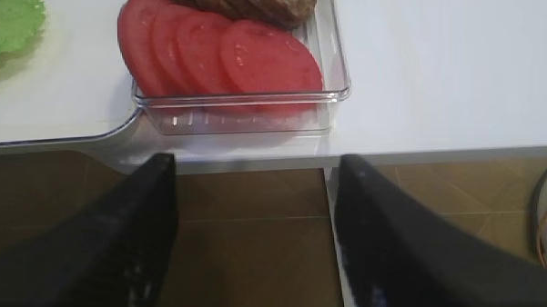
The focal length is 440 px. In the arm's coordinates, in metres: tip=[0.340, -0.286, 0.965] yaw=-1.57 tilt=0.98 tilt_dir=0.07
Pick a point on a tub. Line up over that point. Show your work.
Tub: at (329, 64)
Where the gripper would land: (282, 294)
Offset right in the image ≈ 0.039 m
Offset up in the image ≈ 0.160 m
Image right, in the arm's axes = (cos(yaw), sin(yaw)) = (cos(-1.57), sin(-1.57)) = (0.001, -1.000)
Image up, in the arm's axes = (-sin(yaw), cos(yaw)) = (1.000, 0.001)
Move = offset right · image right + offset up · image up = 0.039 · (0.001, -1.000) + 0.160 · (1.000, 0.001) = (0.160, -0.039) m
Goal = tip + move = (0.340, -0.286) + (0.160, -0.039) = (0.500, -0.325) m
Distance to move = √(0.160² + (-0.039)²) = 0.165 m
Lined up to begin with (within 0.02 m)? 0.165 ≥ 0.02, so no
